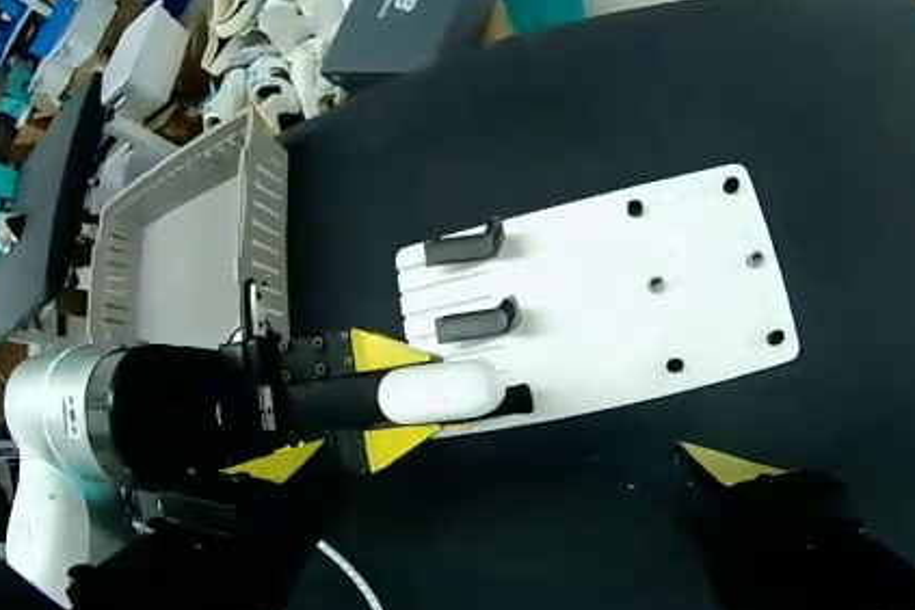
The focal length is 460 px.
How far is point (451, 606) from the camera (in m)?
0.320
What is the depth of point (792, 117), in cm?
32.3
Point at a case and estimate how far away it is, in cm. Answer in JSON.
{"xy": [446, 394], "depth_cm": 16.8}
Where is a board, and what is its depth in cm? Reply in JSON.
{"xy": [613, 293], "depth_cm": 33.0}
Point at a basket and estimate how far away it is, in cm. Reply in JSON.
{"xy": [204, 234], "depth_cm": 47.6}
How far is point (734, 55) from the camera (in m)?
0.346
